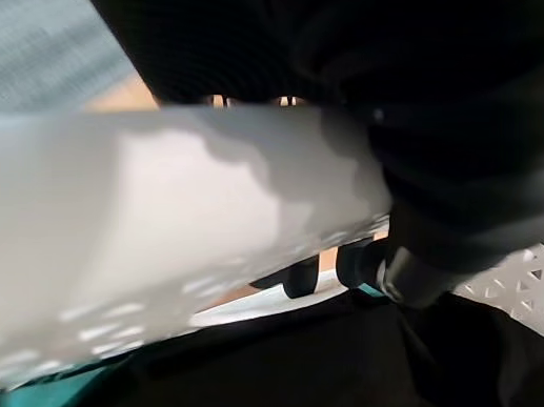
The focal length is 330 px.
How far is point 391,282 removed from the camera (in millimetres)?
85

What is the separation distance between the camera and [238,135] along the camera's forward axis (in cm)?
6.2

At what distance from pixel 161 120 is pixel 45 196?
0.070ft

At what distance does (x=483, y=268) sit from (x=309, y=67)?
0.177 feet

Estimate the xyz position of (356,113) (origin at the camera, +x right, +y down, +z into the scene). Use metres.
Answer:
(0.017, -0.018, 0.065)

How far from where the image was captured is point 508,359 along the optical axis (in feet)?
0.454

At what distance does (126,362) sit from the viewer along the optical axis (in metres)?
0.117

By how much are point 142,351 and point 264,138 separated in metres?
0.099

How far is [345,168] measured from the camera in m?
0.071

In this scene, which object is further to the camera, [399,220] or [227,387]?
[227,387]

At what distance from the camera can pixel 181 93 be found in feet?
0.252

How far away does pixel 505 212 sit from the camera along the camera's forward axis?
52mm

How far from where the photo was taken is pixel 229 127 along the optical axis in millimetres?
62

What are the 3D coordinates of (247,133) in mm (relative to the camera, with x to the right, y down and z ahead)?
(-4, -13, 63)

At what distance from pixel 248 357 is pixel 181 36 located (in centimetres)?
10.7

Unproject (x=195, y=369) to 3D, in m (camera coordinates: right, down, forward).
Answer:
(-0.028, 0.060, 0.116)

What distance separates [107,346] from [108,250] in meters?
0.042

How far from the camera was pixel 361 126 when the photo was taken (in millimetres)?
70

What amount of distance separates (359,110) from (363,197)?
0.020m

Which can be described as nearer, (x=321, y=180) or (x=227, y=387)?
(x=321, y=180)

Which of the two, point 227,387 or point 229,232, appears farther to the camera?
point 227,387
